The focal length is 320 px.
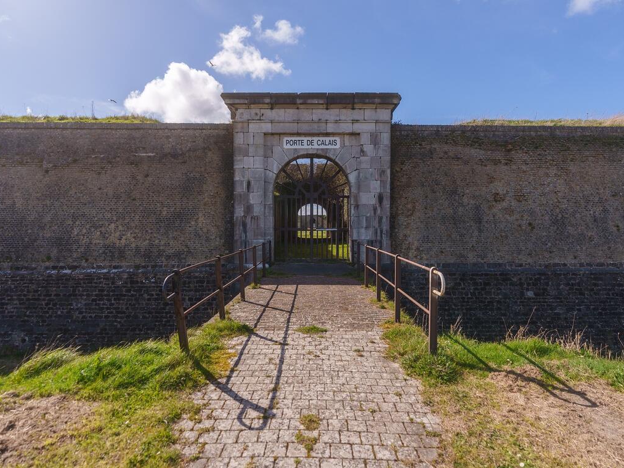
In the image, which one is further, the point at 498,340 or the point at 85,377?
the point at 498,340

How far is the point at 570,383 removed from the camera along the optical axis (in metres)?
3.12

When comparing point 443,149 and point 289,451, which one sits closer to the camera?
point 289,451

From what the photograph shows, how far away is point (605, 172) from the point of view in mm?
10036

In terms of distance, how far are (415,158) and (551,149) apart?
4274 millimetres

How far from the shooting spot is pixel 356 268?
8.93 metres

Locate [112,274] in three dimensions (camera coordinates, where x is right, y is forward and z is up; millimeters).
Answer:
(-5640, 9033, -1138)

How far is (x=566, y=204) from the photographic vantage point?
994 centimetres

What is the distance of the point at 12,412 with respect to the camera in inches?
101

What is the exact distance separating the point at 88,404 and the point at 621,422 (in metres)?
4.28

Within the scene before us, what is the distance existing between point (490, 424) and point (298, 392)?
153 cm

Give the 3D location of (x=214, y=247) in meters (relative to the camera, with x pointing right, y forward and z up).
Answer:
(-2.95, 9.66, -0.42)

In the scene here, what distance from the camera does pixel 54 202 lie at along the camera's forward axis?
32.0 ft

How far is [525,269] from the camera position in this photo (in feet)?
30.9

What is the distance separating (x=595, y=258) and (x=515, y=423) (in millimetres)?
9890

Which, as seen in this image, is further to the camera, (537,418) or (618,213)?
(618,213)

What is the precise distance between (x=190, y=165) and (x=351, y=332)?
7.85 meters

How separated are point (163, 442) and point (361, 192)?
27.0 ft

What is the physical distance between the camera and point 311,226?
998cm

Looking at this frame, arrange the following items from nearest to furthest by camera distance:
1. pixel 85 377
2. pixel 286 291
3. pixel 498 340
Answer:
pixel 85 377 < pixel 286 291 < pixel 498 340

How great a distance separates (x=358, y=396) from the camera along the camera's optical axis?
2.85 meters

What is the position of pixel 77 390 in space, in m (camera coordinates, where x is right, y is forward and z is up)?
(-2.12, 2.88, -1.41)

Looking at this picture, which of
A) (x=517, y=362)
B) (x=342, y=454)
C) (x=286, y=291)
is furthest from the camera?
(x=286, y=291)
